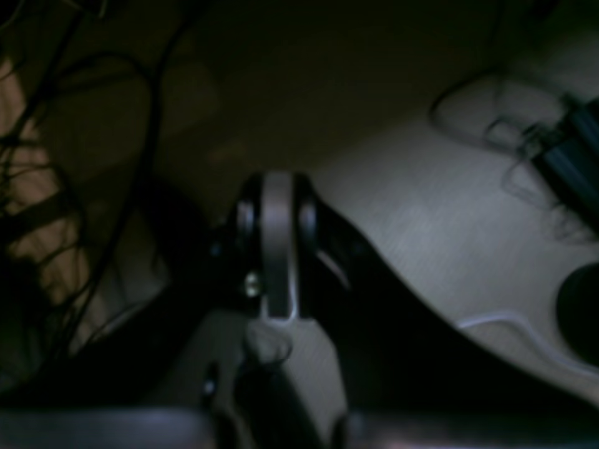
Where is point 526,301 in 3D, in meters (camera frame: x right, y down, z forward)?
(0.431, 0.147, 0.661)

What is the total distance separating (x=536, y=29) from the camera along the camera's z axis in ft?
2.40

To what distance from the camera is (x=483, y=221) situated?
2.261 feet

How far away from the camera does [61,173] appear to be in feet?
2.69

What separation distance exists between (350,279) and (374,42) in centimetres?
82.6

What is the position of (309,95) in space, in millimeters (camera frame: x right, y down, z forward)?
(22, -290, 768)

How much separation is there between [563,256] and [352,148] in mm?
455

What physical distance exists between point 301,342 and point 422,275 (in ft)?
0.90

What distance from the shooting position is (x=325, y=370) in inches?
26.50

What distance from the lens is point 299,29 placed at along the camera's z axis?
31.24 inches

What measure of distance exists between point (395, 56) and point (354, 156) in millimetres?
243

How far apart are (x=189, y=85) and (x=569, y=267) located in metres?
0.89

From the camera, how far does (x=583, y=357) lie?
24.83 inches

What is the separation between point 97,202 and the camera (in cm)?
79.8

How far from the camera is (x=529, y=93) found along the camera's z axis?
0.71 m

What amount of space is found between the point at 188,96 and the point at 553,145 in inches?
30.63

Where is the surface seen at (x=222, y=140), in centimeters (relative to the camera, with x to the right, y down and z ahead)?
(-17.7, -19.2, 77.9)

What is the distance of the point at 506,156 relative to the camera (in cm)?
70.2
